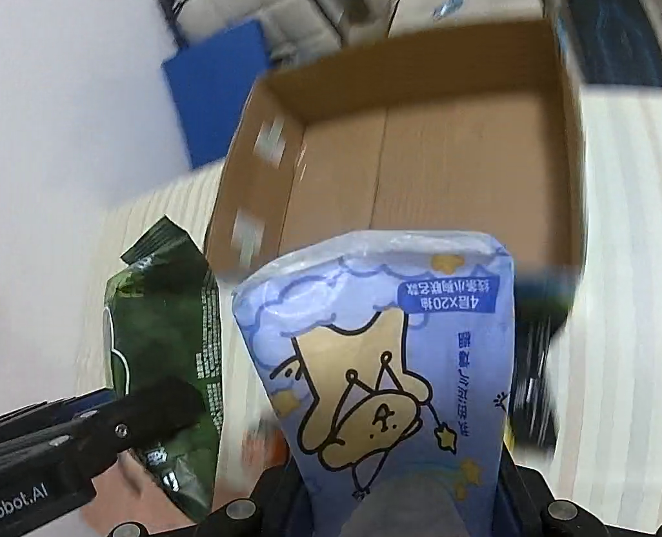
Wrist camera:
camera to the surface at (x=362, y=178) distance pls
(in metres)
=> Its depth is about 0.432 m.
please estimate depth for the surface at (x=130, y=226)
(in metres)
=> It's 0.733 m away.
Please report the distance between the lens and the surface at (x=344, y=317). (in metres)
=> 0.083 m, roughly.
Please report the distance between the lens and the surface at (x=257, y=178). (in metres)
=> Its depth is about 0.458 m.
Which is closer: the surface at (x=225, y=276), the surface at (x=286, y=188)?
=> Pretty sure it's the surface at (x=225, y=276).
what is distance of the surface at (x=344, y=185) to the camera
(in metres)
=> Approximately 0.442 m.
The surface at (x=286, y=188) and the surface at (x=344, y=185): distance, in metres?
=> Just about 0.086 m.
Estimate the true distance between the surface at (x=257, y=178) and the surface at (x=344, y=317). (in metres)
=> approx 0.403 m
